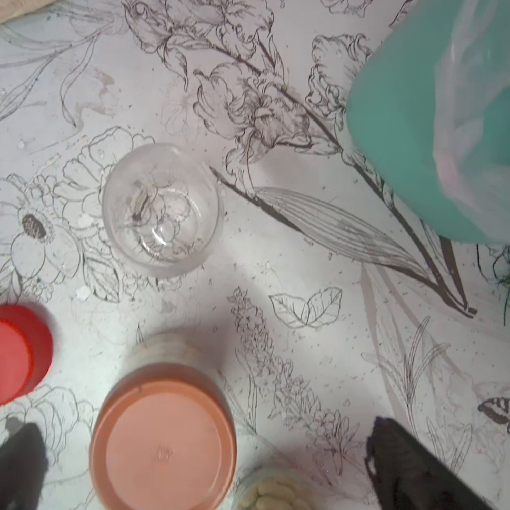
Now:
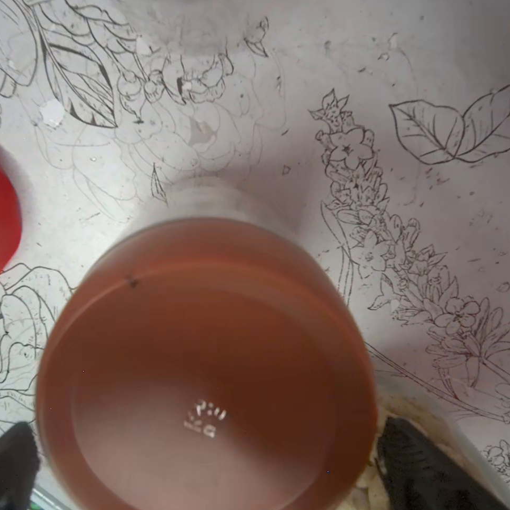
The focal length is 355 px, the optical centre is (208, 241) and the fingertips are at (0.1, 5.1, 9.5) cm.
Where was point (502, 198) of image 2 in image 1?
[335, 348]
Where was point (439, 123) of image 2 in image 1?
[296, 306]
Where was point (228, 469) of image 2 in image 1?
[173, 484]
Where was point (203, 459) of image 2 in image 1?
[163, 479]
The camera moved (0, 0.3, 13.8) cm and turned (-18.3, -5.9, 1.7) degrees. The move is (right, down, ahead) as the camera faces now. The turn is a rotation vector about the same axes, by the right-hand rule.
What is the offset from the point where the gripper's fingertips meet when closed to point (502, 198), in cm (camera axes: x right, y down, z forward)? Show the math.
Match in image 1: (335, 348)
Lens distortion: small
With the camera's turn undone = (335, 348) rotated by (18.3, 5.9, -1.7) degrees = (373, 229)
Parallax in x = 373 − 502 = -129 px
Pixels from centre = 373 − 208 = 165 px
Depth = (focal length × move right − pixels from centre × move ahead) ÷ parallax = (355 × 0 − 165 × 13.8) ÷ (-129) = (0 − 2277) ÷ (-129) = -2277 ÷ (-129) = 17.7 cm
Right of the camera = (x − centre x) × depth ÷ focal length = (502 − 208) × 17.7 ÷ 355 = 14.7 cm
Down from the camera = (y − centre y) × depth ÷ focal length = (198 − 241) × 17.7 ÷ 355 = -2.1 cm
From the fingertips = (right, down, depth) − fingertips = (14.7, -2.1, 17.7) − (0.1, 5.1, 9.5) = (14.6, -7.2, 8.2) cm
Would closing now pinch that exact spot? no
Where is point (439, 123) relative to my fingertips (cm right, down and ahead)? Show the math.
Match in image 1: (296, 306)
Lens distortion: small
With the camera's turn undone = (296, 306) rotated by (18.3, 5.9, -1.7) degrees = (336, 188)
Parallax in x = 336 − 439 = -103 px
Pixels from centre = 336 − 208 = 128 px
Depth = (focal length × move right − pixels from centre × move ahead) ÷ parallax = (355 × 0 − 128 × 13.8) ÷ (-103) = (0 − 1766.4) ÷ (-103) = -1766.4 ÷ (-103) = 17.1 cm
Right of the camera ≈ 11.1 cm
Down from the camera ≈ -5.3 cm
From the fingertips = (right, down, depth) − fingertips = (11.1, -5.3, 17.1) − (0.1, 5.1, 9.5) = (11.0, -10.4, 7.6) cm
Would closing now pinch that exact spot? no
